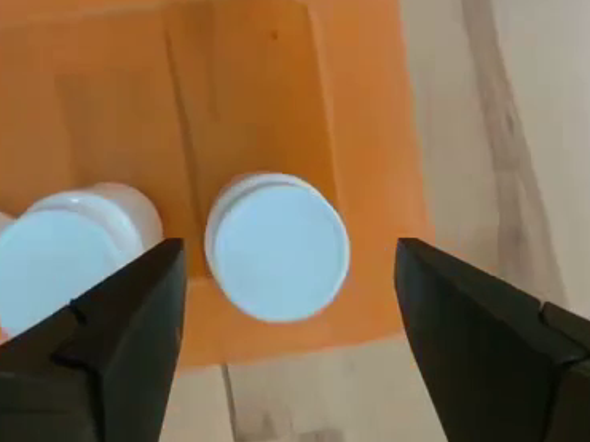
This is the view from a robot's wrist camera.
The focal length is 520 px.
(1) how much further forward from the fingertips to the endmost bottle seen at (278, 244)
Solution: 20 mm
